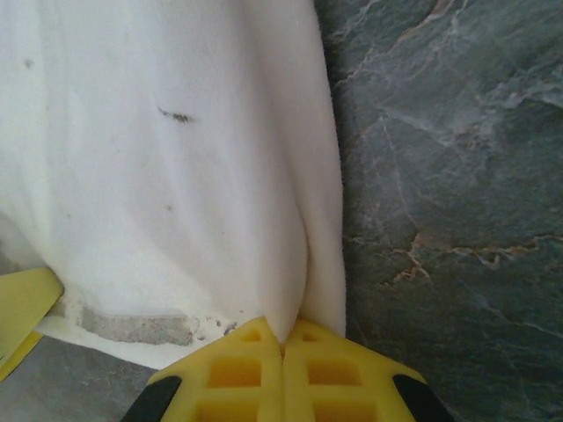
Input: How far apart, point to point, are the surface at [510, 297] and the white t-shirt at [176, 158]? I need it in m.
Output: Looks like 0.084 meters.
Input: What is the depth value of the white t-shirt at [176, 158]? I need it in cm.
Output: The camera is 9.3 centimeters from the white t-shirt at [176, 158].
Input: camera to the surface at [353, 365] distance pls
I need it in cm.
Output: Around 7.0 centimeters.
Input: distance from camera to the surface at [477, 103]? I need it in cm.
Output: Estimated at 6.3 centimeters.
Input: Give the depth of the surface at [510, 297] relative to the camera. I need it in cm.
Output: 6.7 centimeters or so.
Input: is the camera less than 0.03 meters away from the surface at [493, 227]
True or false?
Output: False
